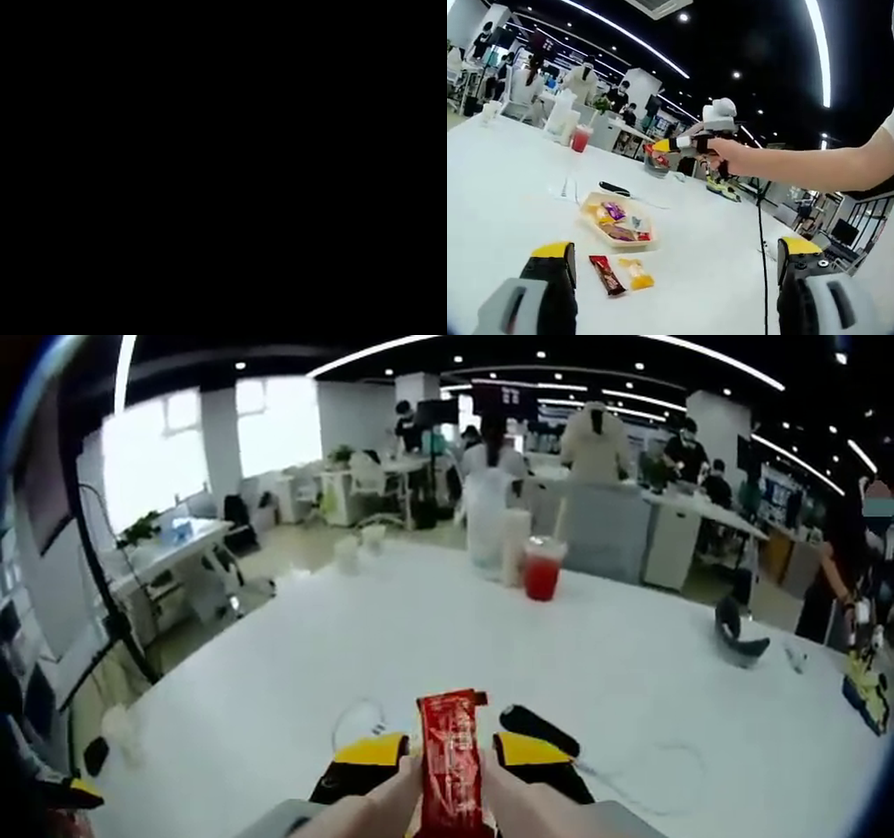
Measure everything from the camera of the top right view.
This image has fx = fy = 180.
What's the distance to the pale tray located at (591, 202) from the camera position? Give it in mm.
445 mm
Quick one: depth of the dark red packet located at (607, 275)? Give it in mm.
259 mm
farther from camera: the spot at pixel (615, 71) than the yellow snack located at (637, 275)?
Yep
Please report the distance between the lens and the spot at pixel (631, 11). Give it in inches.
94 in
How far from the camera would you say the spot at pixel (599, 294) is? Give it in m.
0.22 m
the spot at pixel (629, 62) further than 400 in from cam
Nope
